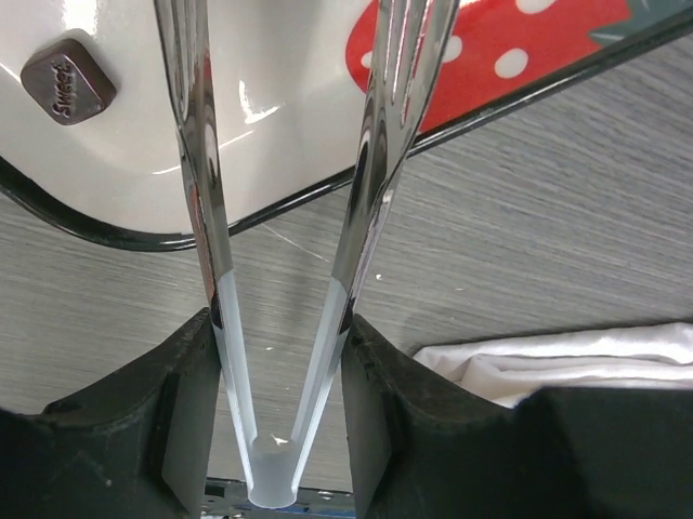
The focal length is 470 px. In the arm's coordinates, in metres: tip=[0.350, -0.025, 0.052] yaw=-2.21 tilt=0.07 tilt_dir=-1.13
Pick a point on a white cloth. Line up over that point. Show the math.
White cloth: pixel (669, 356)
Going straight down, the gripper lands at: (275, 237)
Gap right in the picture ≈ 0.187 m
Gap up in the picture ≈ -0.071 m
Picture right, in the arm's axes = (cos(yaw), sin(yaw)) = (cos(-2.21), sin(-2.21)) = (-0.597, -0.803)
Picture up, in the arm's axes = (-sin(yaw), cos(yaw)) = (0.803, -0.597)
Move = gap right × picture right + gap up × picture up = 0.187 × (-0.597, -0.803) + (-0.071) × (0.803, -0.597) = (-0.169, -0.108) m
Target = tip + move = (0.350, -0.025) + (-0.169, -0.108) = (0.181, -0.133) m
Length of the move = √((-0.169)² + (-0.108)²) = 0.201 m
Already lined up (within 0.02 m)? 0.201 ≥ 0.02, so no
